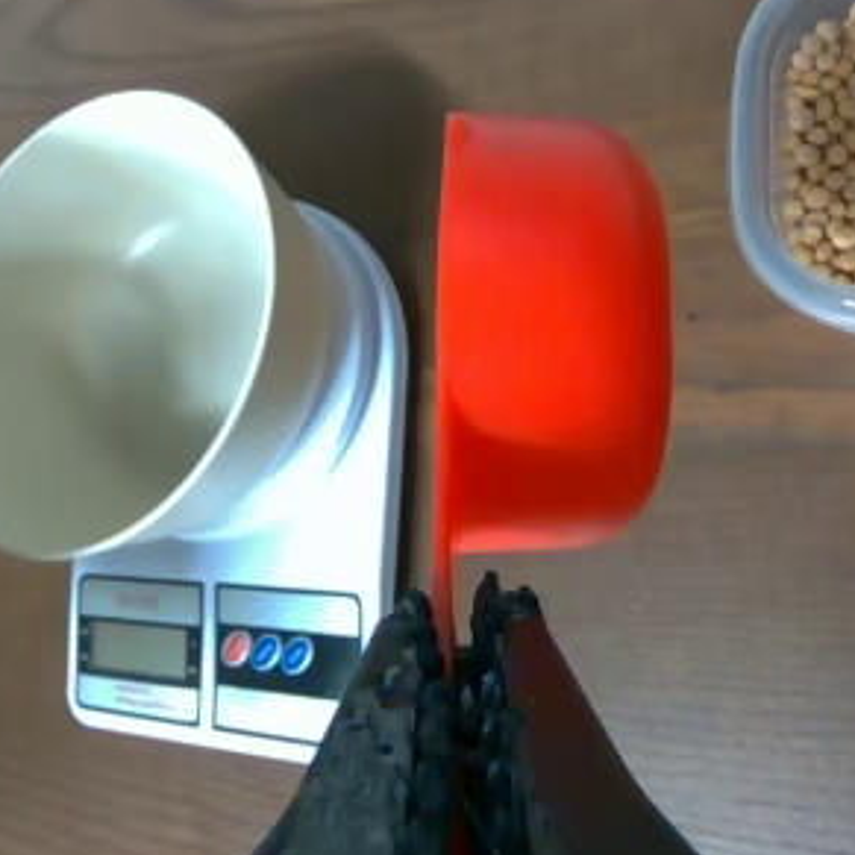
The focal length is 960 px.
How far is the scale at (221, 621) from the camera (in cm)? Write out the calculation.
Physical size ≈ 20.7 cm
Opposite edges: (153, 736), (388, 276)
Apparent size = √((388 - 153)² + (736 - 276)²) = 517 px
Depth = focal length · physical size / apparent size = 960 · 20.7 / 517 = 38.4 cm
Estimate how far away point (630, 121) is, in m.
0.367
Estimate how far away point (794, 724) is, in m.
0.292
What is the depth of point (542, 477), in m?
0.094
